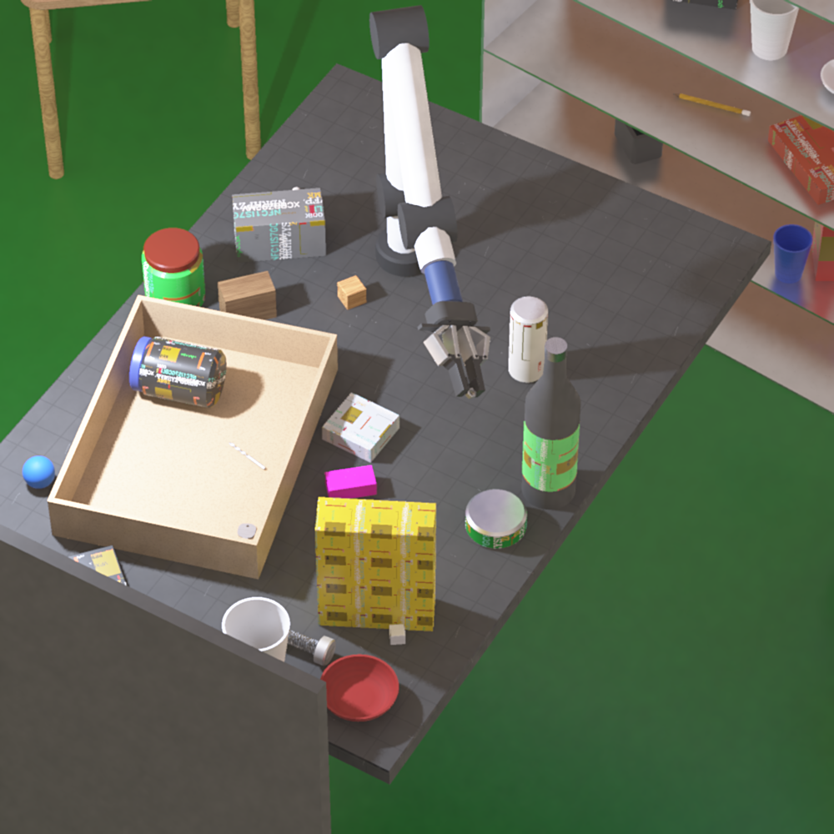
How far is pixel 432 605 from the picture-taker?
432.6 centimetres

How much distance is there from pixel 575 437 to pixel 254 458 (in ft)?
1.55

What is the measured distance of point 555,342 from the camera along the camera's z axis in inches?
169.73

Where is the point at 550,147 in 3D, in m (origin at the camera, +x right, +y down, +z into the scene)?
(0.244, -0.494, 5.897)

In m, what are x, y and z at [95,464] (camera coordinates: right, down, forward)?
(-0.455, 0.068, 4.558)

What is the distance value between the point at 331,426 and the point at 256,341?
193 millimetres

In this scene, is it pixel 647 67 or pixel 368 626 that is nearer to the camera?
pixel 368 626

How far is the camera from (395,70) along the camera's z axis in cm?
450.9

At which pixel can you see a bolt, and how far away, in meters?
[314,646], 4.321 meters

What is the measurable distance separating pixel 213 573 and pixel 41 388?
1456 mm

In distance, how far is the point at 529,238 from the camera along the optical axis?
4.85m

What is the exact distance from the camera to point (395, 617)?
4352 mm

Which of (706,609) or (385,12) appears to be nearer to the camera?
(385,12)

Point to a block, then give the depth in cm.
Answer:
(351, 483), 450.8 cm

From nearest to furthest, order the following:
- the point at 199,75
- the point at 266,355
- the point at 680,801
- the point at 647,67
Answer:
1. the point at 266,355
2. the point at 680,801
3. the point at 647,67
4. the point at 199,75

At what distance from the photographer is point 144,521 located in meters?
4.40

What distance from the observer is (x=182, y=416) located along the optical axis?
4618mm

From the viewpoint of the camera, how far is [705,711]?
17.538 ft

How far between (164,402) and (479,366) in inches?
19.48
